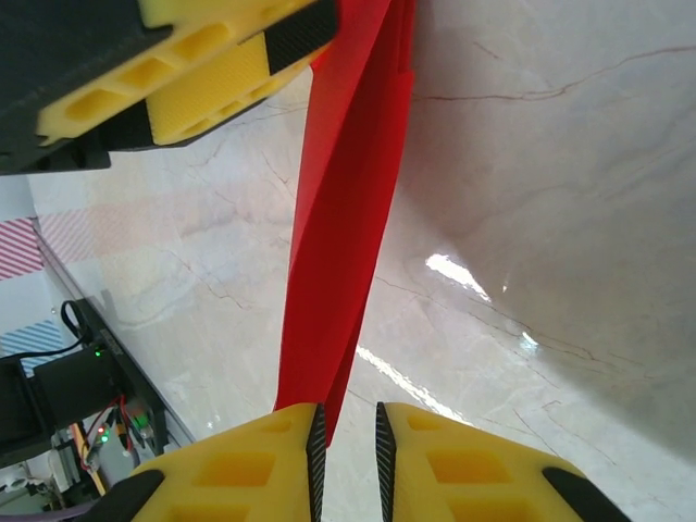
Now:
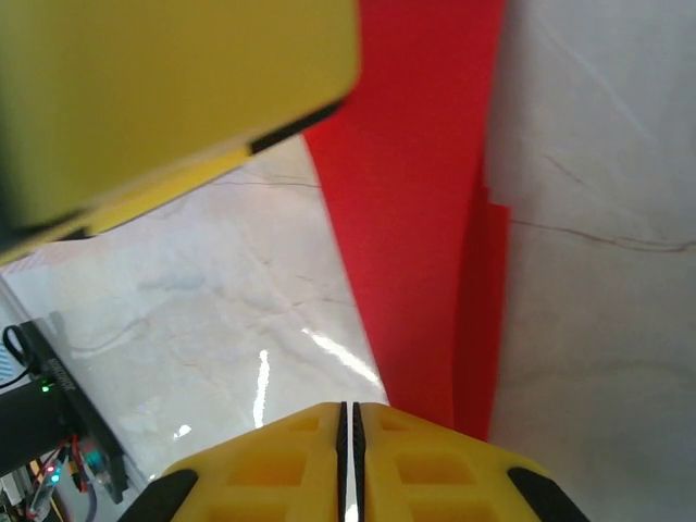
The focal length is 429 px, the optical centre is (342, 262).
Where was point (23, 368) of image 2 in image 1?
[77, 338]
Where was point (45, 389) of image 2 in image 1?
[97, 354]
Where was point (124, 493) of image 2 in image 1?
[165, 447]
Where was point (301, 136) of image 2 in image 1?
[309, 66]
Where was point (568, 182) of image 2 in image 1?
[489, 59]
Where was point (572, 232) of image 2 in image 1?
[495, 96]
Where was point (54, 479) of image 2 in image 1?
[104, 439]
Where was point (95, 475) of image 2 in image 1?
[139, 434]
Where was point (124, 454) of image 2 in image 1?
[167, 410]
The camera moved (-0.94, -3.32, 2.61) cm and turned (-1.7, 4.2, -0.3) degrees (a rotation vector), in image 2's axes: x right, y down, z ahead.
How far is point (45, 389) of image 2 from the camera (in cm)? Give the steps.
Match in image 1: (97, 354)
Lens distortion: small
Corrected for the turn = (97, 354) rotated by (1.7, -4.2, 0.3) degrees = (55, 343)
Disparity in y = 343 - 389 = -46 px
Pixels from centre = 343 - 262 = 81 px
Depth = (focal length · move down - pixels from centre · move ahead) / disparity = (429 · (-3.32) - 81 · 2.61) / (-46) = (-1424.28 - 211.41) / (-46) = -1635.69 / (-46) = 35.6 cm
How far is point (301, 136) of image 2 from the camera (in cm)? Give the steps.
Match in image 1: (309, 66)
Lens distortion: small
Corrected for the turn = (309, 66) rotated by (1.7, -4.2, 0.3) degrees = (278, 48)
Disparity in y = 48 - 136 = -88 px
Pixels from centre = 48 - 262 = -214 px
Depth = (focal length · move down - pixels from centre · move ahead) / disparity = (429 · (-3.32) - (-214) · 2.61) / (-88) = (-1424.28 - (-558.54)) / (-88) = -865.74 / (-88) = 9.8 cm
